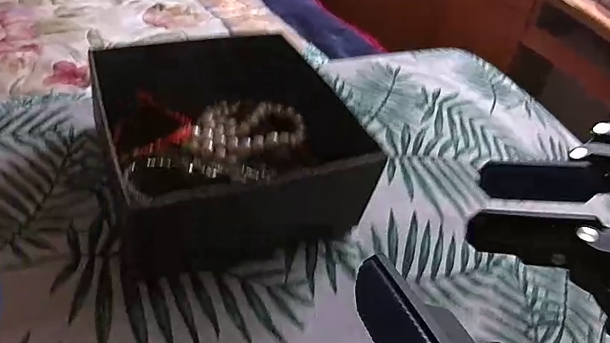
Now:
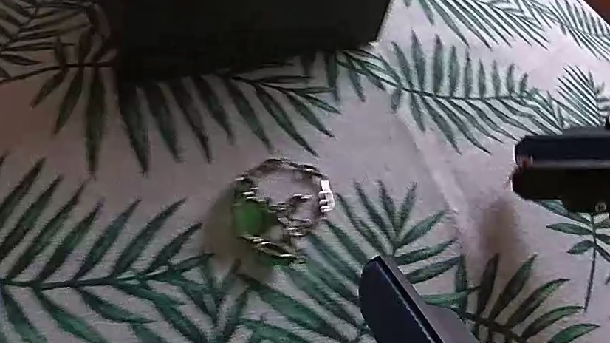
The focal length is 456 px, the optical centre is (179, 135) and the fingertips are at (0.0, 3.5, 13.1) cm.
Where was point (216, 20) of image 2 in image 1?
[210, 236]
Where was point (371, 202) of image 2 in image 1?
out of view
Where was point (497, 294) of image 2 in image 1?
out of view
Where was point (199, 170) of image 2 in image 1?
out of view
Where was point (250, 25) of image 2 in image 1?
[241, 233]
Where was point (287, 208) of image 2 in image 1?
out of view
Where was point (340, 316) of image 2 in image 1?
out of view
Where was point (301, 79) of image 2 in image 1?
[283, 273]
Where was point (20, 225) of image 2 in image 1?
out of view
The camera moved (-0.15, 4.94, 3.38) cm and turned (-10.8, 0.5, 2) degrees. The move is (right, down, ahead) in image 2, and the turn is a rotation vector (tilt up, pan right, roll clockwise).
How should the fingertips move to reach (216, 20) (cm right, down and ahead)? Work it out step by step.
In image 1: (210, 236)
Lens distortion: small
Without the rotation = (210, 236) rotated by (10.8, -0.5, -2) degrees = (207, 147)
Parallax in y = 147 − 20 = 127 px
Pixels from centre = 147 − 135 = 12 px
Depth = (focal length × move down − pixels from centre × move ahead) / parallax = (456 × 4.94 − 12 × 3.38) / 127 = (2252.64 − 40.56) / 127 = 2212.08 / 127 = 17.4 cm
Right of the camera = (x − centre x) × depth / focal length = (216 − 179) × 17.4 / 456 = 1.4 cm
Down from the camera = (y − centre y) × depth / focal length = (20 − 135) × 17.4 / 456 = -4.4 cm
From the fingertips = (right, down, depth) − fingertips = (1.4, -4.4, 17.4) − (0.0, 3.5, 13.1) = (1.4, -7.9, 4.3) cm
Is that point where the fingertips would close? no
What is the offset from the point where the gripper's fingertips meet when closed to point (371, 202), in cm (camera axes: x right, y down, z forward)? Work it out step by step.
In image 1: out of view, so can't triangulate
Estimated depth ≈ 15.2 cm
Right of the camera ≈ 6.9 cm
Down from the camera ≈ 2.4 cm
From the fingertips = (right, down, depth) − fingertips = (6.9, 2.4, 15.2) − (0.0, 3.5, 13.1) = (6.9, -1.1, 2.1) cm
Is that point where the fingertips would close? no
